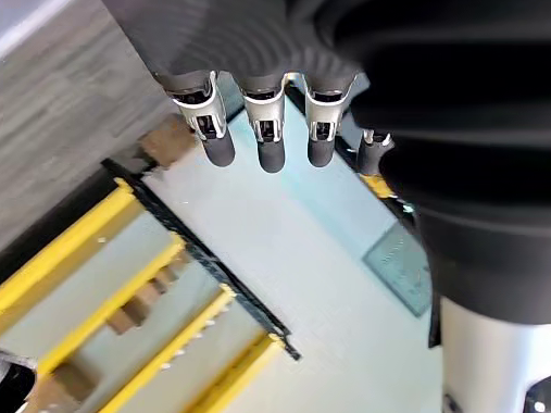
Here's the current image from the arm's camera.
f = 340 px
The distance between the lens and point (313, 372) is 175 centimetres.
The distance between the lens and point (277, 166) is 19 centimetres.
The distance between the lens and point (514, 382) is 7 centimetres.
